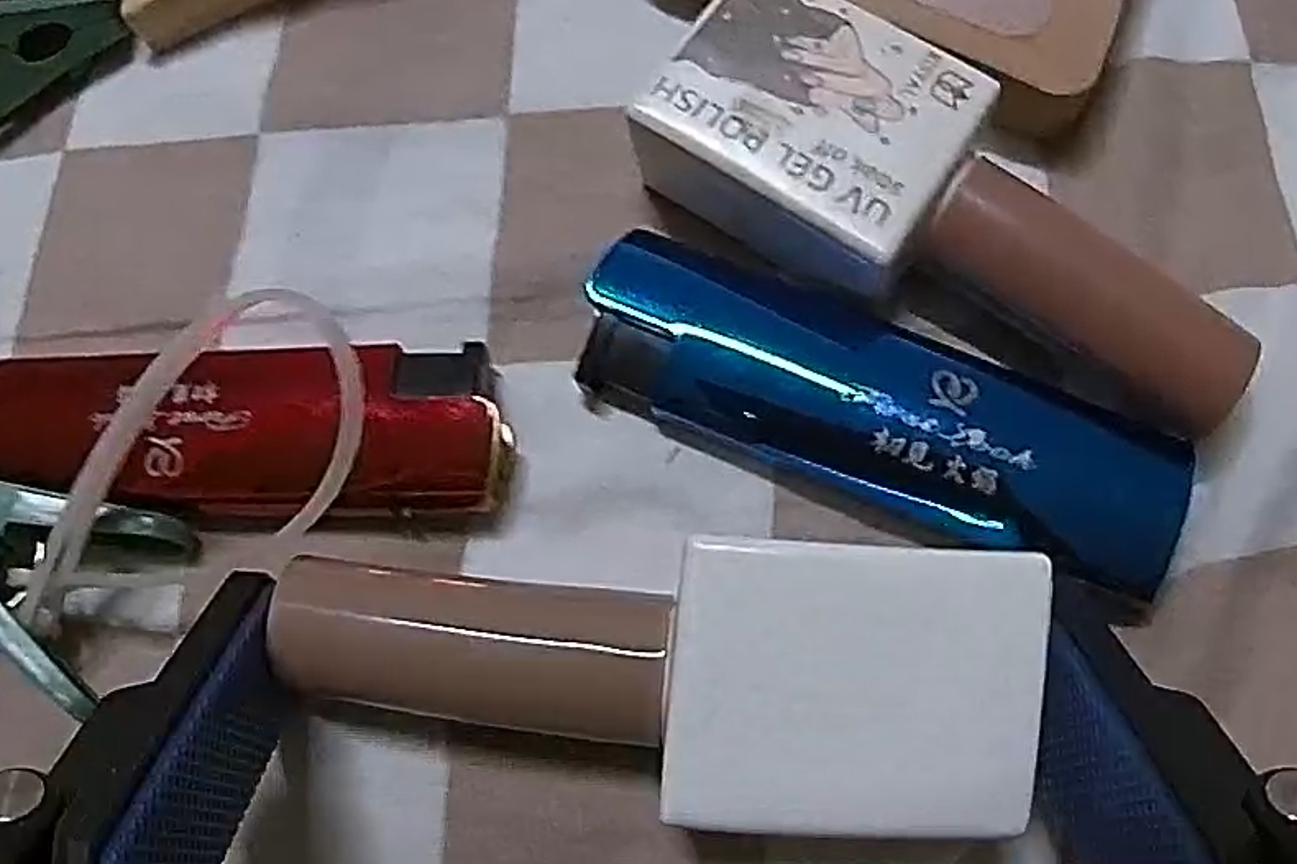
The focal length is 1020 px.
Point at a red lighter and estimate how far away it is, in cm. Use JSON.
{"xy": [238, 442], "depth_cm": 12.2}
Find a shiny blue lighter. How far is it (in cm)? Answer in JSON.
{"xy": [741, 360], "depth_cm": 12.1}
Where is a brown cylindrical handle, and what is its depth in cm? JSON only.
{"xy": [1015, 242], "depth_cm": 11.8}
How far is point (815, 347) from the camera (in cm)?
12.1
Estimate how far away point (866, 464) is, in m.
0.12
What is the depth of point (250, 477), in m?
0.12
